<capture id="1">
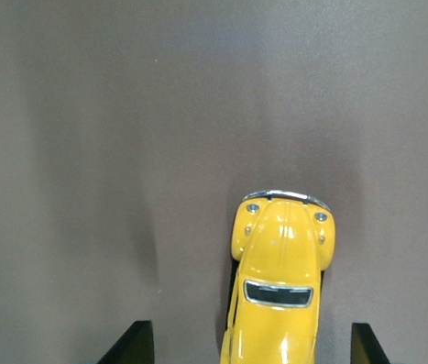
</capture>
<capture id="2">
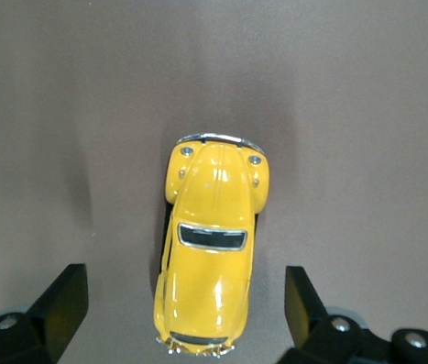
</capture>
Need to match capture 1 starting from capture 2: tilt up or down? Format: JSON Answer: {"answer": "up"}
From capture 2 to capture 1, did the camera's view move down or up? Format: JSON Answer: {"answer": "up"}
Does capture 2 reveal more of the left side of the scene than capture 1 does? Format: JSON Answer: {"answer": "no"}
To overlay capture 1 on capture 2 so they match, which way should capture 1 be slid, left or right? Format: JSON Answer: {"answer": "left"}
